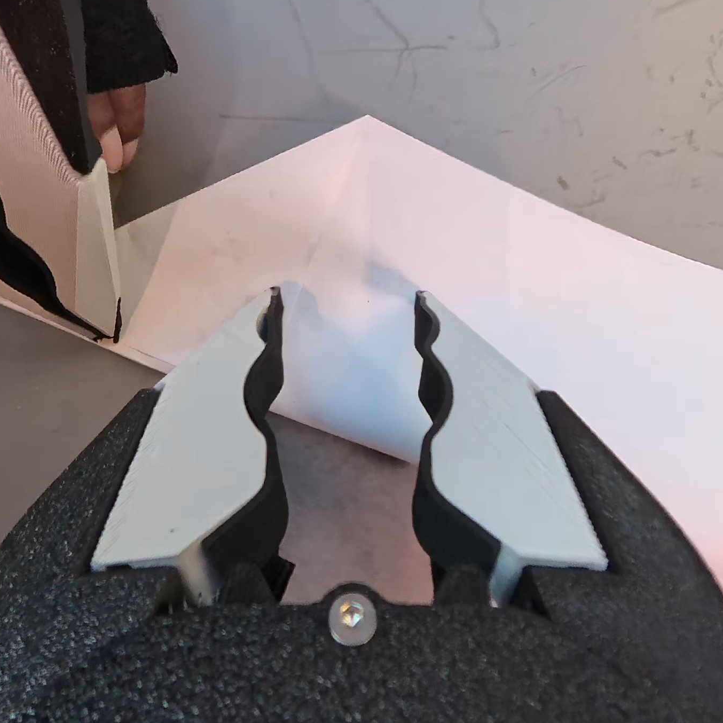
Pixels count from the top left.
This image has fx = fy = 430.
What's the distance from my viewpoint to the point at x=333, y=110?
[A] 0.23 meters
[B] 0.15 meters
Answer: [B]
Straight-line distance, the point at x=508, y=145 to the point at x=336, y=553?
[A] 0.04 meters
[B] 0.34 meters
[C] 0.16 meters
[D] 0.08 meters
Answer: [C]
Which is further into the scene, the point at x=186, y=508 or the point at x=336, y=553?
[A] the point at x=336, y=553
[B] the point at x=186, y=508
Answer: [A]
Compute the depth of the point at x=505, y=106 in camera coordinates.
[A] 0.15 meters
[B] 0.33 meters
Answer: [A]
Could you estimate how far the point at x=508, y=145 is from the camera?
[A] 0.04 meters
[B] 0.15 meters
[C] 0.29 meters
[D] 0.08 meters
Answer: [B]
